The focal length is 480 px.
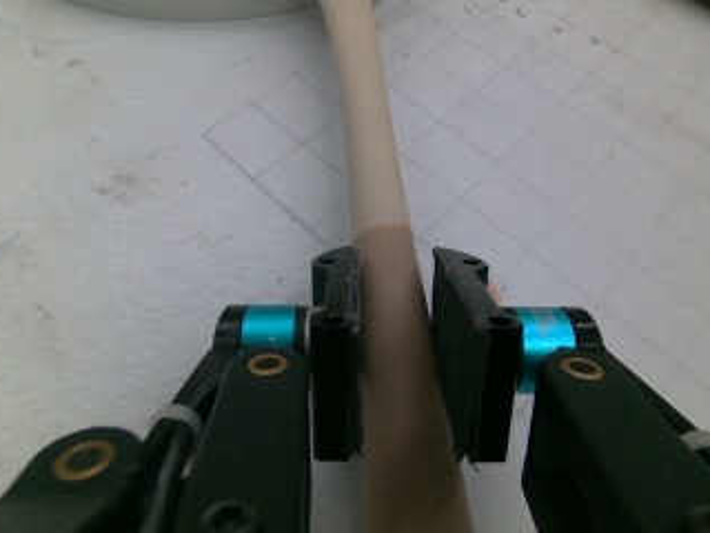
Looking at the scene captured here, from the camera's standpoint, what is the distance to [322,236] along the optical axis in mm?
134

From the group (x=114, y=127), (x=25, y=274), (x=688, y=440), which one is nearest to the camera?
(x=688, y=440)

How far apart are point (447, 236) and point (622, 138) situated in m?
0.075

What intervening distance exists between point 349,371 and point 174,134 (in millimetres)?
110

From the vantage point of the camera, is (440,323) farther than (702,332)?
No

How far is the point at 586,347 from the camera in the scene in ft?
0.243

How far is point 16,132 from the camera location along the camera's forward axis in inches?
5.64

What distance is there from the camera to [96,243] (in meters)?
0.128

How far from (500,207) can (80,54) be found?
5.78 inches

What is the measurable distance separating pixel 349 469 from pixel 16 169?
0.125m

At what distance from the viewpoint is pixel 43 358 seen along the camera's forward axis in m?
0.113

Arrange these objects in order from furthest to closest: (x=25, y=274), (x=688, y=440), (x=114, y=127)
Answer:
(x=114, y=127)
(x=25, y=274)
(x=688, y=440)

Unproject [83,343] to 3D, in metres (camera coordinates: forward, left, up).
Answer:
(0.115, 0.066, -0.019)

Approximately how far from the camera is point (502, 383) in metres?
0.069

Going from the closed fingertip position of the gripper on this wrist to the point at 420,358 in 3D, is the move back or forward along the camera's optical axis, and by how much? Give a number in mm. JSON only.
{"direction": "back", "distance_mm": 26}

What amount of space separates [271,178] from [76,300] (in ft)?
0.201

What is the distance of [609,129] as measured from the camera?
6.38 inches

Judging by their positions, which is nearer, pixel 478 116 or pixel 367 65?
pixel 367 65

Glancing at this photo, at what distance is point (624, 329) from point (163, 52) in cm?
16.8

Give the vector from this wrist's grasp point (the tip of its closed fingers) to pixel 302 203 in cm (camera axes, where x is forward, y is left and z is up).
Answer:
(2.5, 2.3, 2.6)

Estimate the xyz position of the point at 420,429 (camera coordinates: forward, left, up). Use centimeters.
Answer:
(8.2, -1.1, -2.8)

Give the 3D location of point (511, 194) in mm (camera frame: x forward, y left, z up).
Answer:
(146, -47, 22)

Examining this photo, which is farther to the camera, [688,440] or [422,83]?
[422,83]

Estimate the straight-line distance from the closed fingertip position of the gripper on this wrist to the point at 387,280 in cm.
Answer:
2.0

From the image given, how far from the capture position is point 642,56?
0.181 metres

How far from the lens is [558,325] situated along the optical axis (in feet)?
0.245

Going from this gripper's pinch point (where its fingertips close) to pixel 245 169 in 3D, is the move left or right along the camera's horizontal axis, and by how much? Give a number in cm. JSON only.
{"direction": "left", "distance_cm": 4.1}
